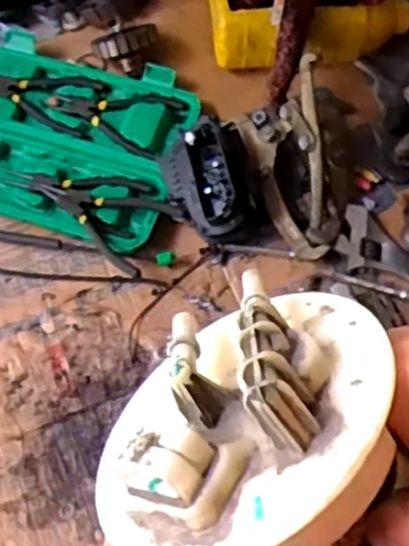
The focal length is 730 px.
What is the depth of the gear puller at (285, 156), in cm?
77.8
